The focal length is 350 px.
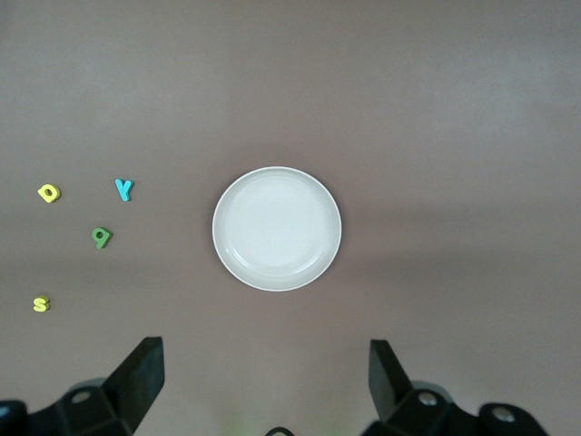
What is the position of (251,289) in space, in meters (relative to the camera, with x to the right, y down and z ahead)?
(-0.068, 0.116, 0.586)

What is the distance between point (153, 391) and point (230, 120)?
44.3cm

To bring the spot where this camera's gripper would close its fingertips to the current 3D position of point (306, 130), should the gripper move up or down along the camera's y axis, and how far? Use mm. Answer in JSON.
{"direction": "up", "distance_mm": 194}

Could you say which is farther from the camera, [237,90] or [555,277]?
[555,277]

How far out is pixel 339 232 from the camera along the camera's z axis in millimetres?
539

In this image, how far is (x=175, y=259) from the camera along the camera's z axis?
1.871 feet

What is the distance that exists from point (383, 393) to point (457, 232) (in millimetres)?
505

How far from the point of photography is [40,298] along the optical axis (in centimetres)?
57.1

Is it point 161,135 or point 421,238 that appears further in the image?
point 421,238

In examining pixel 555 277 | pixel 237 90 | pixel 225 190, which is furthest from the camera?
pixel 555 277

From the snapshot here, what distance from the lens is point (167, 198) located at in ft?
1.795

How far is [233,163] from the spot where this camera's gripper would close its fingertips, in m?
0.408

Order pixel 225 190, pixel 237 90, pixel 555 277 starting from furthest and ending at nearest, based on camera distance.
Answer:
pixel 555 277 > pixel 225 190 > pixel 237 90

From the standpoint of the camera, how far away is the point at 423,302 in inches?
23.51

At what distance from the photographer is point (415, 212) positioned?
0.561 m

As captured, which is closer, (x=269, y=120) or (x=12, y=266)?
(x=269, y=120)

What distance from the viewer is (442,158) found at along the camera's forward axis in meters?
0.543

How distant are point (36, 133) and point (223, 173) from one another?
0.928 feet

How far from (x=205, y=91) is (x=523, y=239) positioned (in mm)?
558

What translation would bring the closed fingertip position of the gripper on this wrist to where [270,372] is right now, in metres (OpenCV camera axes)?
(-0.030, 0.213, 0.459)

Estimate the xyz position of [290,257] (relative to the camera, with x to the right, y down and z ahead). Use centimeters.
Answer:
(-0.4, 6.2, 57.1)

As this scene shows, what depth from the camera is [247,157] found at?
53.6cm

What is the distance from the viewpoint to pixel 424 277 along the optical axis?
0.587m

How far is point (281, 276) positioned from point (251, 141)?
0.219 m

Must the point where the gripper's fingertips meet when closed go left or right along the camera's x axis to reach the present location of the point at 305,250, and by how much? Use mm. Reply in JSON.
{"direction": "right", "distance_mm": 31}

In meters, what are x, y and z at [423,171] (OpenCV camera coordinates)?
(0.204, -0.075, 0.547)

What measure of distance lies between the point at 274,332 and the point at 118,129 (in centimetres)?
41.0
